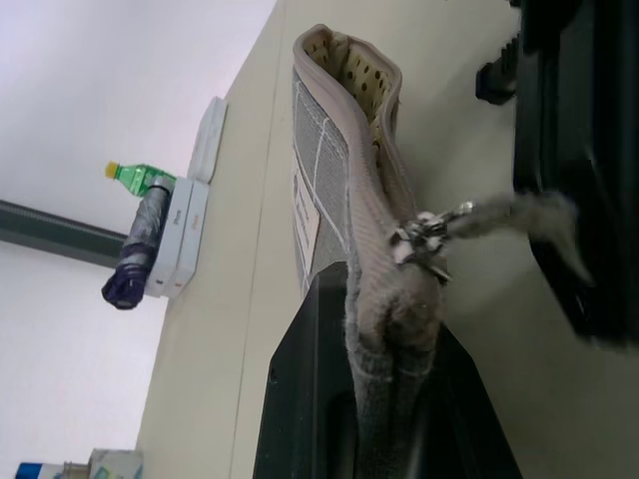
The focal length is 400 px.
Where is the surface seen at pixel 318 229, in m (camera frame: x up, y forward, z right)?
(0.004, 0.128, 0.000)

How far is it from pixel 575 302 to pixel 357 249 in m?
0.035

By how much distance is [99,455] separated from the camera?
0.495 metres

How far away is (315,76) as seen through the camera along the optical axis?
0.386ft

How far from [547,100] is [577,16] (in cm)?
1.3

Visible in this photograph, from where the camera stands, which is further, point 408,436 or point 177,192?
point 177,192

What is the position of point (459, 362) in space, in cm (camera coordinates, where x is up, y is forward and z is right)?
(-2.1, 6.6, 2.4)

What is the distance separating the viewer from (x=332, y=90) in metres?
0.107

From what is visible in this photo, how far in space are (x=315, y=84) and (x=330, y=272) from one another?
0.208 ft

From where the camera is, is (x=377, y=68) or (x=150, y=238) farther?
(x=150, y=238)

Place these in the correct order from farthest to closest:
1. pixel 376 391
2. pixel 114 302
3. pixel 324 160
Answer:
1. pixel 114 302
2. pixel 324 160
3. pixel 376 391

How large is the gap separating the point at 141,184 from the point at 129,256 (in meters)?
0.158

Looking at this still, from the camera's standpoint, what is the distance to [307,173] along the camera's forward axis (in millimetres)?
131

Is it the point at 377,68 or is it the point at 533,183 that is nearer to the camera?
the point at 533,183

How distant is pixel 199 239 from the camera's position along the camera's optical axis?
59.3 cm

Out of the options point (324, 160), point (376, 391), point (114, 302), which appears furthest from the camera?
point (114, 302)

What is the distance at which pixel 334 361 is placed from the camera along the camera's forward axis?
6.1 centimetres

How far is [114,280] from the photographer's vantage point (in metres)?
0.549

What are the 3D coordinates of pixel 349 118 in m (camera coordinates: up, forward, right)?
(0.028, 0.092, 0.007)

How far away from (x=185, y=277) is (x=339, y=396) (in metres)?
0.552

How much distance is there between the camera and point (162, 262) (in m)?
0.553

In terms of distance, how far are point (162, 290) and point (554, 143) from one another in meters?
0.598

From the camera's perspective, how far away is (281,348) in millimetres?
68
